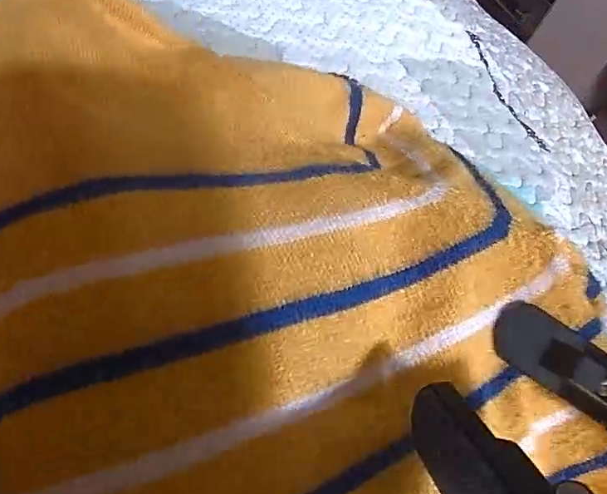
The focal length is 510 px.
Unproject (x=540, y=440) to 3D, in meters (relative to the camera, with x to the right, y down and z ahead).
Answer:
(0.073, 0.057, 0.134)

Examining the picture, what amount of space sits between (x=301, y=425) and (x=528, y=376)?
0.076 m

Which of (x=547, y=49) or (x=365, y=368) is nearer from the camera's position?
(x=365, y=368)

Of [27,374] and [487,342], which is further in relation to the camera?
[487,342]

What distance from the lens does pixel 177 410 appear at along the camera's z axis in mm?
94

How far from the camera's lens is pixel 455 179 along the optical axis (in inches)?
6.95

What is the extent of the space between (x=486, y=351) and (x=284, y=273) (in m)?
0.066

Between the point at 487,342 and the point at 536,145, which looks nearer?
the point at 487,342

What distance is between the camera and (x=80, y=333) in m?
0.093

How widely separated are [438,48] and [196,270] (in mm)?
326

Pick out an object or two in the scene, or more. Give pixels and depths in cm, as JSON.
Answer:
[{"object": "small yellow sweater", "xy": [219, 344], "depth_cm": 10.6}]

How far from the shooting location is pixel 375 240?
0.472 ft

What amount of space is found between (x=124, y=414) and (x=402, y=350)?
0.073m

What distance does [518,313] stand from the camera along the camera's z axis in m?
0.145

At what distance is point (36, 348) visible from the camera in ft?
0.288

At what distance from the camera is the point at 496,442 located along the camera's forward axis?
0.090m

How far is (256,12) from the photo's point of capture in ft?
1.007

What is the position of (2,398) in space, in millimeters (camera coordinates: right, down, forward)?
(-57, 30, 83)
